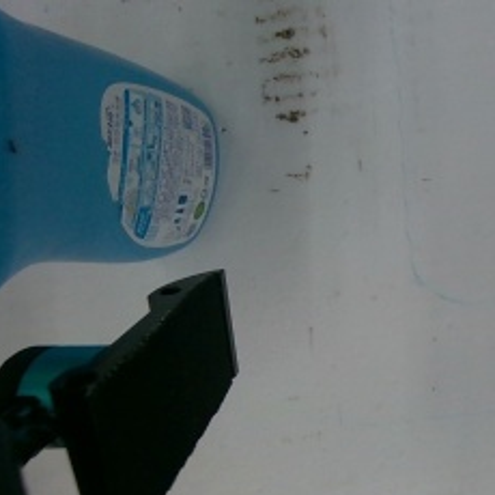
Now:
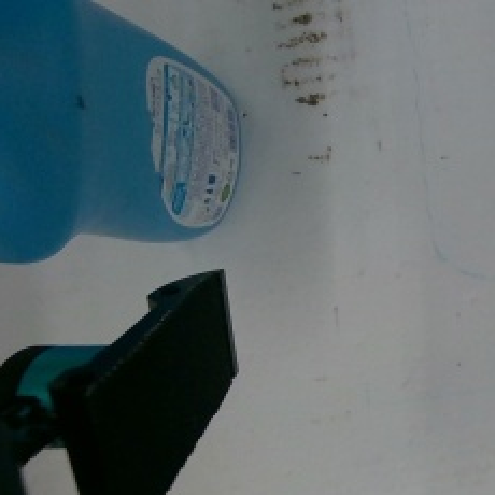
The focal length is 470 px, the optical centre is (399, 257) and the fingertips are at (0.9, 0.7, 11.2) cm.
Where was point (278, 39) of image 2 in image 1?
[260, 54]
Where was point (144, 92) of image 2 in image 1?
[98, 122]
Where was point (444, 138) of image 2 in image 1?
[427, 160]
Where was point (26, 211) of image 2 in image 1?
out of view
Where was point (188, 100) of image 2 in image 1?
[154, 123]
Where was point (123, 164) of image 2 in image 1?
[71, 200]
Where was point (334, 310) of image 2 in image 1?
[309, 330]
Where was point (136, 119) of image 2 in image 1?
[88, 151]
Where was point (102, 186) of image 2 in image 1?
[46, 222]
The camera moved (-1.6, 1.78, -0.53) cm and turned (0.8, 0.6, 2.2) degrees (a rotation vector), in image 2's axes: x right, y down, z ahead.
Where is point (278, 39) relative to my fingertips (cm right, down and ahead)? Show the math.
Same point in image 1: (260, 54)
Lens distortion: small
Without the rotation = (260, 54) rotated by (-0.8, -0.6, -2.2) degrees = (248, 67)
Parallax in x = 248 − 278 = -30 px
Pixels from centre = 248 − 399 = -151 px
Depth = (focal length × move right − pixels from centre × move ahead) ÷ parallax = (470 × (-1.6) − (-151) × (-0.53)) ÷ (-30) = (-752 − 80.03) ÷ (-30) = -832.03 ÷ (-30) = 27.7 cm
Right of the camera ≈ -7.2 cm
Down from the camera ≈ -13.0 cm
Offset = (right, down, depth) − fingertips = (-7.2, -13.0, 27.7) − (0.9, 0.7, 11.2) = (-8.1, -13.7, 16.5) cm
If I closed now, would that point be between the fingertips? no
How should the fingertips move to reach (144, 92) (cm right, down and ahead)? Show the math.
Same point in image 1: (98, 122)
Lens distortion: small
Without the rotation = (98, 122) rotated by (-0.8, -0.6, -2.2) degrees = (87, 140)
Parallax in x = 87 − 144 = -57 px
Pixels from centre = 87 − 399 = -312 px
Depth = (focal length × move right − pixels from centre × move ahead) ÷ parallax = (470 × (-1.6) − (-312) × (-0.53)) ÷ (-57) = (-752 − 165.36) ÷ (-57) = -917.36 ÷ (-57) = 16.1 cm
Right of the camera = (x − centre x) × depth ÷ focal length = (144 − 399) × 16.1 ÷ 470 = -8.7 cm
Down from the camera = (y − centre y) × depth ÷ focal length = (92 − 257) × 16.1 ÷ 470 = -5.7 cm
Offset = (right, down, depth) − fingertips = (-8.7, -5.7, 16.1) − (0.9, 0.7, 11.2) = (-9.6, -6.4, 4.9) cm
If I closed now, would that point be between the fingertips? no
